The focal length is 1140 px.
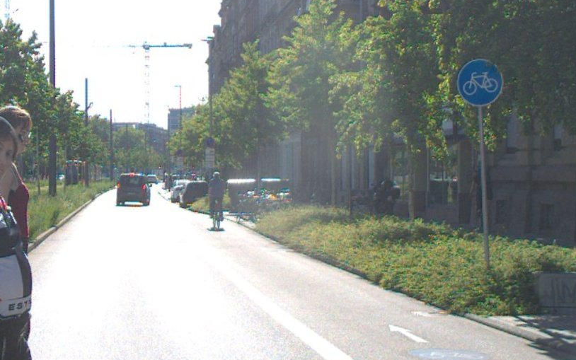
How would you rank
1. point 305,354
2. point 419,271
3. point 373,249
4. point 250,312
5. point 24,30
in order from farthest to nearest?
point 24,30 > point 373,249 > point 419,271 > point 250,312 > point 305,354

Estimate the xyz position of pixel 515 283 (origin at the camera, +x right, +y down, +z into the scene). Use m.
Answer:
(2.89, 1.26, 15.14)

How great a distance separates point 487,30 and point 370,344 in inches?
245

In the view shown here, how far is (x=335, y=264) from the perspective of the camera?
23.3m

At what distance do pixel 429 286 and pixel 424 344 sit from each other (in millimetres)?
5141

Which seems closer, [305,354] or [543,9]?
[305,354]

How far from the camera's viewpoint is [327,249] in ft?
80.1

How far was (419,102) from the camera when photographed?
26020 millimetres

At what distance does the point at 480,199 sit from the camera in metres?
32.4

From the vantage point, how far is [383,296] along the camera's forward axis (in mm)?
16625

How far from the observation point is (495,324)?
13657 mm

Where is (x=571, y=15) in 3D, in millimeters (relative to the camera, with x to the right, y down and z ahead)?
(3679, -2062, 15540)

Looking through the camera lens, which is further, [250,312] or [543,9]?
[543,9]

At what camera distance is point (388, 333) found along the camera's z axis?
40.4 ft

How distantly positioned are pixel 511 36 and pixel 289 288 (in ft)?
15.7

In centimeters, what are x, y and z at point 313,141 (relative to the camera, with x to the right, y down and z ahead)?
(143, -211, 6614)

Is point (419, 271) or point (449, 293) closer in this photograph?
point (449, 293)

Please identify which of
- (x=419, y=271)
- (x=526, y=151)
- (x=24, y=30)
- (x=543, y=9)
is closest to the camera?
(x=543, y=9)

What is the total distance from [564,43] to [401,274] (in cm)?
468

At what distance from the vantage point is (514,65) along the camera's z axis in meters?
15.4

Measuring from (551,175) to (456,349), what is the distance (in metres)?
19.2

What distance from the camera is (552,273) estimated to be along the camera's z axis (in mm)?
14892

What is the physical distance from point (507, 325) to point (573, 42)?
3.80m
